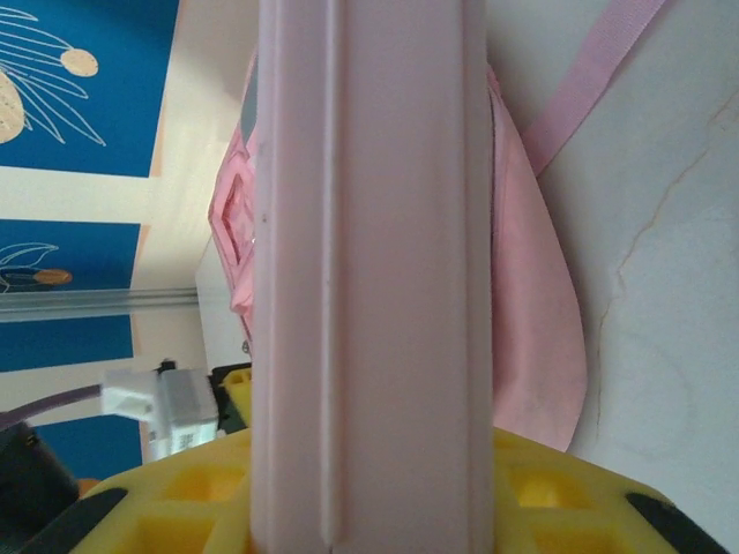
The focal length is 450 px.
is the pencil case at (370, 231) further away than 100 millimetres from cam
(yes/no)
No
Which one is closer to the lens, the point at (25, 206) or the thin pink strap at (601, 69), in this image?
The thin pink strap at (601, 69)
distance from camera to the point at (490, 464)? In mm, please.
55 millimetres
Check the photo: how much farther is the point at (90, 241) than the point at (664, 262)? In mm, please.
583 millimetres
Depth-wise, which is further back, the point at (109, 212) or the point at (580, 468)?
The point at (109, 212)
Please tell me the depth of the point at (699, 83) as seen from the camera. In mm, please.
189 millimetres
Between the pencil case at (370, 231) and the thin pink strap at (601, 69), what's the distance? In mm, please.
229 millimetres
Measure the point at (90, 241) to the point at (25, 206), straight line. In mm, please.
130 millimetres
